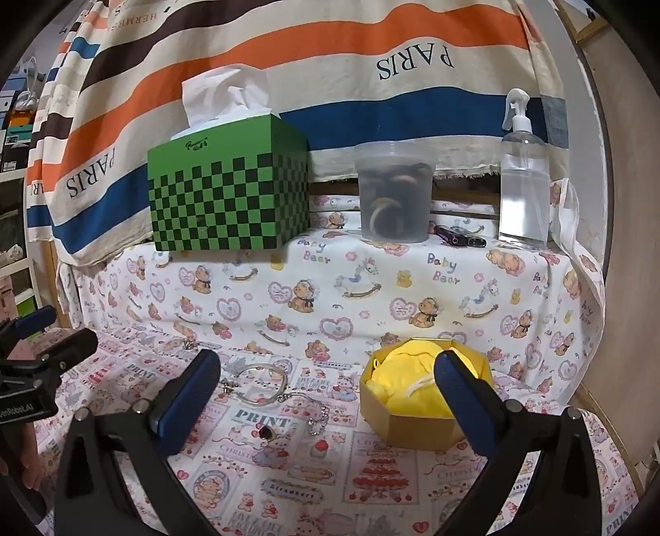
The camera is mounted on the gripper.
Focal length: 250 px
1. Camera-to-spot at pixel 267,111 range?
22.1 cm
2. Estimate the distance between the camera and the spot at pixel 369,416.
19.3 cm
3. Quick one: the spot at pixel 180,85 or the spot at pixel 189,379, which is farther out from the camera?
the spot at pixel 180,85
4. What's the camera depth reading for the spot at pixel 393,399?
18.4 cm
5. how far apart the spot at pixel 304,202 and the spot at pixel 393,399
25.4 cm
6. Estimate how far from the lens the spot at pixel 304,202 is.
31.9 cm
7. Looking at this photo, what's the depth of the spot at pixel 116,308?
34.5 cm
